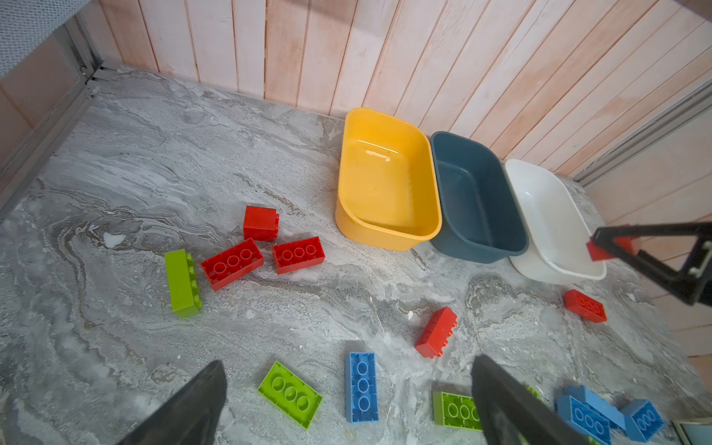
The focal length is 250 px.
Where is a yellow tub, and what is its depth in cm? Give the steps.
Position in the image: (389, 215)
Edge pixels: (339, 175), (436, 185)
Size in the image = sqrt((436 - 339)^2 + (185 - 175)^2) = 98 px
True size: about 16.6 cm
Distance from the camera = focal length * true size / size in the image = 250 * 16.6 / 98 = 42.3 cm
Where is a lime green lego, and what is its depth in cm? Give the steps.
Position in the image: (186, 303)
Edge pixels: (176, 251), (189, 316)
Size in the image = sqrt((189 - 176)^2 + (316 - 251)^2) = 66 px
True size: about 6.9 cm
Distance from the camera = focal length * true size / size in the image = 250 * 6.9 / 66 = 26.1 cm
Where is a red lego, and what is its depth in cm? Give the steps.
Position in the image: (431, 343)
Edge pixels: (424, 356), (451, 310)
Size in the image = sqrt((451 - 424)^2 + (356 - 310)^2) = 53 px
True size: about 6.9 cm
Distance from the camera = focal length * true size / size in the image = 250 * 6.9 / 53 = 32.5 cm
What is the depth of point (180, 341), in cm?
26.5
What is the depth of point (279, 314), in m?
0.309
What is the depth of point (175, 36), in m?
0.411
